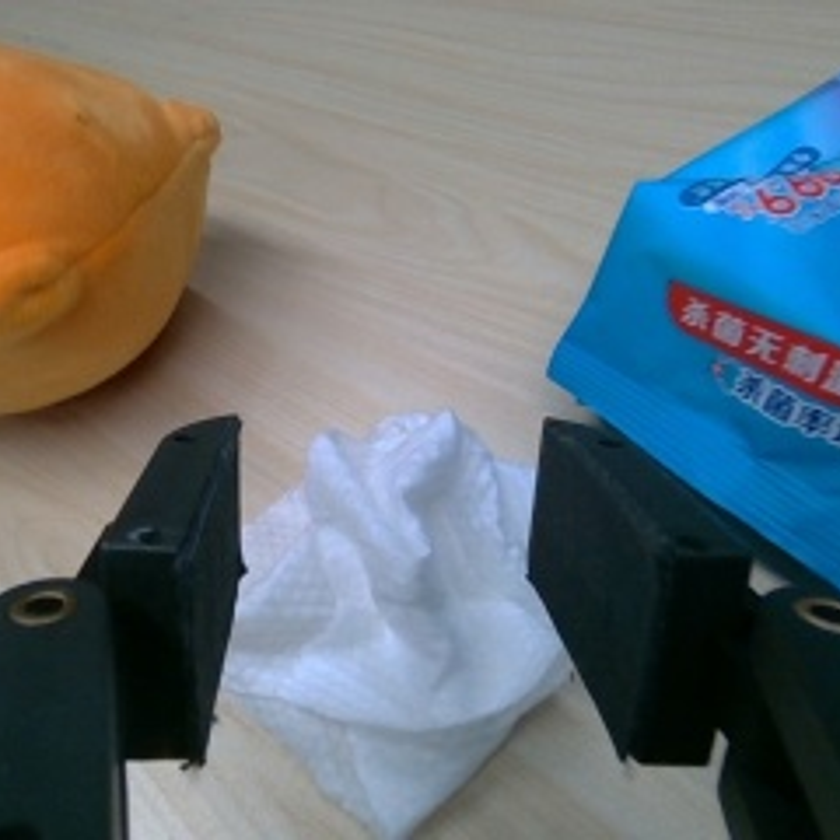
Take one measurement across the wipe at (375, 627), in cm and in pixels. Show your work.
Physical span: about 8.4 cm
Edges: (274, 732), (529, 468)
Span in pixels = sqrt((529 - 274)^2 + (732 - 468)^2) = 367 px
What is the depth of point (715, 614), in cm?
7.0
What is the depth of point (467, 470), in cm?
16.4
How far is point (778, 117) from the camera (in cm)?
17.5
